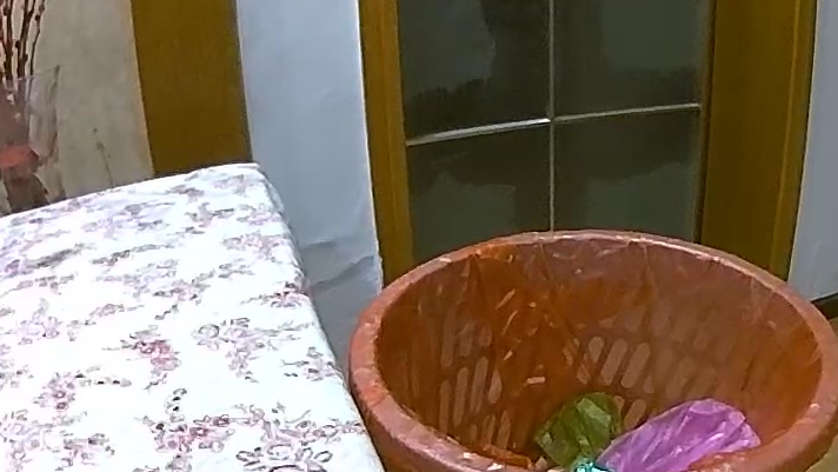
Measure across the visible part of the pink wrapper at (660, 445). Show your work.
Physical size ≈ 10.2 cm
Opposite edges: (604, 465), (744, 416)
Size in pixels = √((744 - 604)² + (465 - 416)²) = 148 px
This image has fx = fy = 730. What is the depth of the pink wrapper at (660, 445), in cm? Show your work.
Depth = focal length × physical size / size in pixels = 730 × 10.2 / 148 = 50.3 cm
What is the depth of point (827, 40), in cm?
154.6
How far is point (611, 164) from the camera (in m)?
1.77
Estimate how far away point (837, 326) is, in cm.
193.2
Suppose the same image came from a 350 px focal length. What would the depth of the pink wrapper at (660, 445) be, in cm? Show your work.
Depth = focal length × physical size / size in pixels = 350 × 10.2 / 148 = 24.1 cm
